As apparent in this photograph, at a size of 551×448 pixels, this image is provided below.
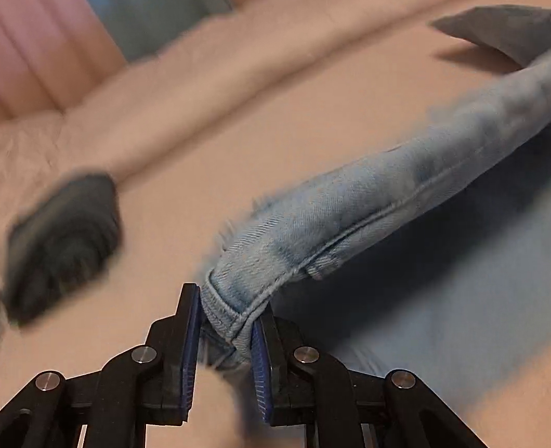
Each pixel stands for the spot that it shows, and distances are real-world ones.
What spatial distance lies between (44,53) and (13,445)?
50.03 inches

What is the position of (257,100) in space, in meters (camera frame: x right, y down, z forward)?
(-0.026, -0.205, 0.504)

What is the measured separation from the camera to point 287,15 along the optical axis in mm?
588

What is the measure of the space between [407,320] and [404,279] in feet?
0.089

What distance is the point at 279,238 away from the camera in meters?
0.103

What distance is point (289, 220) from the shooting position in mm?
103

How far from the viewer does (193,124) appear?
48.4cm

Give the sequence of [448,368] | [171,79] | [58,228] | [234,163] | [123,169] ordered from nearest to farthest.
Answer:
[448,368], [58,228], [234,163], [123,169], [171,79]

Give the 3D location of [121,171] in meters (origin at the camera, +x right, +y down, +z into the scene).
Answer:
(-0.251, -0.086, 0.480)

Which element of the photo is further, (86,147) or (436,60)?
(86,147)

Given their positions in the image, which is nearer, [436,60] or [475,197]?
[475,197]

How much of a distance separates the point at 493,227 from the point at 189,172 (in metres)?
0.374

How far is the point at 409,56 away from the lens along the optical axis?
396 millimetres

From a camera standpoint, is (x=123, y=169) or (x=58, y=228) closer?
(x=58, y=228)

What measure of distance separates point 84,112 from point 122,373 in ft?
3.153

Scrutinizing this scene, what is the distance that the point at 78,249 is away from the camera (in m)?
0.308

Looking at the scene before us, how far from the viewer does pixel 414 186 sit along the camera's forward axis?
108 millimetres

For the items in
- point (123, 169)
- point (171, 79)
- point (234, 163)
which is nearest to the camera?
point (234, 163)

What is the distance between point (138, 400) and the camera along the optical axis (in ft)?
0.193

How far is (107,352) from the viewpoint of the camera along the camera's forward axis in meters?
0.243

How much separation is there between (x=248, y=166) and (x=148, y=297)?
186mm

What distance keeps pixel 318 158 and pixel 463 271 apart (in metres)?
0.194

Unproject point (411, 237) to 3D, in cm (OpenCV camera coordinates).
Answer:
(9.0, 0.9, 19.6)
